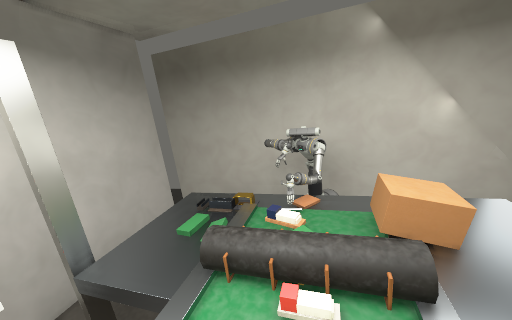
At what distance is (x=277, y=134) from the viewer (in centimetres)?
306.4

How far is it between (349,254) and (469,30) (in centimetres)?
269.4

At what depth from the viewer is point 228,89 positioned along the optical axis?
122.00 inches

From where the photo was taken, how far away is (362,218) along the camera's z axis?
1602 mm

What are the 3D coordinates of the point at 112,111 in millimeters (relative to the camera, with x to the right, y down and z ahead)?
(-1726, -583, 2605)

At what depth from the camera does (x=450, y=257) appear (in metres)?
1.164

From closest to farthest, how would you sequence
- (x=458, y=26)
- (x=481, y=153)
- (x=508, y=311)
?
(x=508, y=311)
(x=458, y=26)
(x=481, y=153)

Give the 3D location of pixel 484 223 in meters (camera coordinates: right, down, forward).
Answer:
(1.472, 0.409, 1.395)

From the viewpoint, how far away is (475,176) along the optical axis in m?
2.489

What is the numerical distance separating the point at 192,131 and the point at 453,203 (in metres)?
3.188

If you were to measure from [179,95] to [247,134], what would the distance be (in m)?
1.245

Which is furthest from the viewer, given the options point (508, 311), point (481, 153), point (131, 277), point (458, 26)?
point (481, 153)

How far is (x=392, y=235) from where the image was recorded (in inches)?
52.29

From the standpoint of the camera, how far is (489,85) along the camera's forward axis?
87.88 inches

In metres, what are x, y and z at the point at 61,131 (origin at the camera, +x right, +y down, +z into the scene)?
(-1.889, -0.277, 2.104)

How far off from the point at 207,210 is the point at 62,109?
1.733m

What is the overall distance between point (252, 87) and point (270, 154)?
975 millimetres

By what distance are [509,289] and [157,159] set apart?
3.519 meters

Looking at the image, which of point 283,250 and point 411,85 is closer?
point 283,250

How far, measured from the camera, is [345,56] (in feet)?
8.360

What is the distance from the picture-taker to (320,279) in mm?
1009

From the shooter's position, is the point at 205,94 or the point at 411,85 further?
the point at 205,94

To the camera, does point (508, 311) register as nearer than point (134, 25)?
Yes
